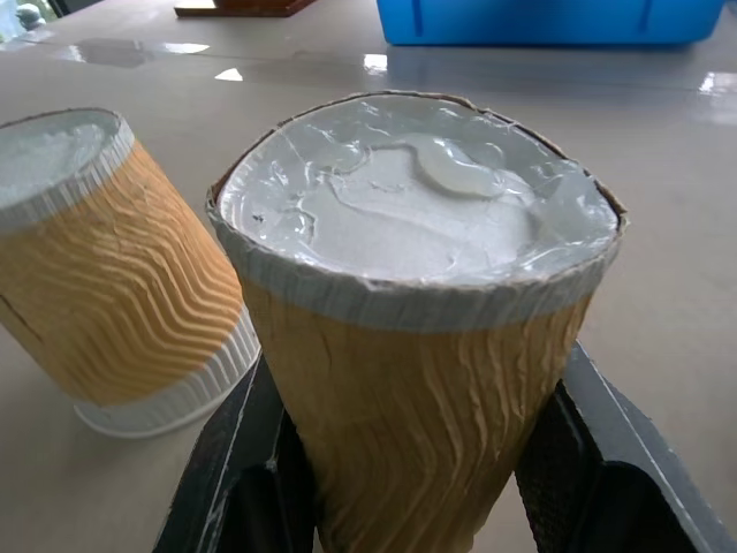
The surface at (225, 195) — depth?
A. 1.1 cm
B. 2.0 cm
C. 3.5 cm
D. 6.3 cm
D

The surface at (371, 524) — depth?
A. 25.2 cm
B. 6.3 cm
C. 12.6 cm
B

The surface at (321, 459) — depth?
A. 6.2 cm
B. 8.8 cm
A

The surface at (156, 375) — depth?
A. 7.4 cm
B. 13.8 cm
B

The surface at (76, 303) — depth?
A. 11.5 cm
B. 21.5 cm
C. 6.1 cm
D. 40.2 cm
A

